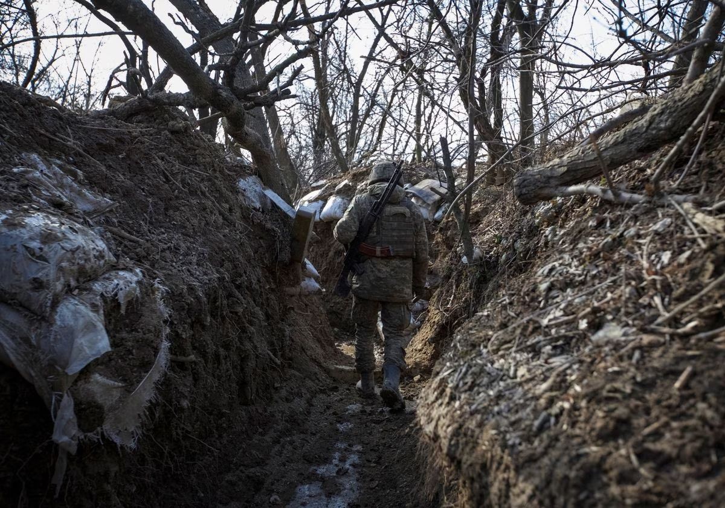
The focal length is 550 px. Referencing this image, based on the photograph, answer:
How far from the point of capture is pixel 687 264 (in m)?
2.41

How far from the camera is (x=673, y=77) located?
4.69 meters

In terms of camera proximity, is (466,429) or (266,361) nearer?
(466,429)

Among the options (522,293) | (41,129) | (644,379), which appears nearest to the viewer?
(644,379)

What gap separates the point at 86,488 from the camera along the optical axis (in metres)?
2.63

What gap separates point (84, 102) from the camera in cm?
1020

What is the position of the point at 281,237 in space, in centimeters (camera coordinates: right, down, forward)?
(-84, -18, 573)

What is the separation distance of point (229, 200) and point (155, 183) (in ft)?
2.96

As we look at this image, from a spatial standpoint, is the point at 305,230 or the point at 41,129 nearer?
the point at 41,129

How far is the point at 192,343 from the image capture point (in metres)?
3.67

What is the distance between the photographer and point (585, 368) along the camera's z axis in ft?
7.30

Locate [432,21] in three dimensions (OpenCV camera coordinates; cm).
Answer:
(77, -256, 604)

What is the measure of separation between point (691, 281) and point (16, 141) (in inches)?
163

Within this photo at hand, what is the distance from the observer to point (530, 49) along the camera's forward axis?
14.4ft

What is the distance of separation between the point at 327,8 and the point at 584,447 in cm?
1124

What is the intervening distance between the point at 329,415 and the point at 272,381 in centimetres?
65

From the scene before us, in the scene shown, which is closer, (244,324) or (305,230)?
(244,324)

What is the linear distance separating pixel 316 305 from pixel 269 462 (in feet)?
10.8

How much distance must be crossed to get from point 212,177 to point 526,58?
3.42 metres

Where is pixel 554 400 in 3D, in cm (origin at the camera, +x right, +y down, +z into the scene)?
(76, 58, 219)

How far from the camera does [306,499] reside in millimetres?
3691

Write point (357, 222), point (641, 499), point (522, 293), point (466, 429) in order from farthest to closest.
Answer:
point (357, 222) > point (522, 293) > point (466, 429) > point (641, 499)

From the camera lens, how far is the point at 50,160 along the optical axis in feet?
12.7
